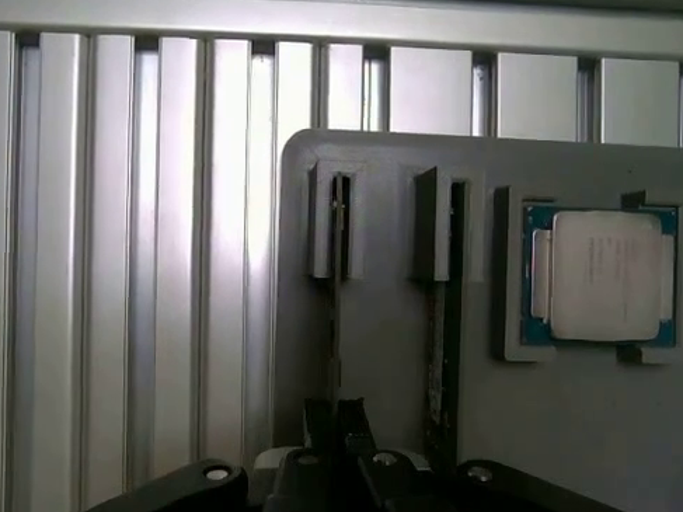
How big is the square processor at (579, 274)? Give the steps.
Physical size ≈ 5.1 cm
Edges: (523, 274), (674, 276)
Apparent size = √((674 - 523)² + (276 - 274)²) = 151 px
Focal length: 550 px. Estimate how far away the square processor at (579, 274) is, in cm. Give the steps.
Depth = focal length × physical size / apparent size = 550 × 5.1 / 151 = 18.6 cm
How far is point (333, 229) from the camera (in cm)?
16.4
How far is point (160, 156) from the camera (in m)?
0.191
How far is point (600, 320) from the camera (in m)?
0.176
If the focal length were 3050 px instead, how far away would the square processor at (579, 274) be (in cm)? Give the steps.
Depth = focal length × physical size / apparent size = 3050 × 5.1 / 151 = 103.0 cm
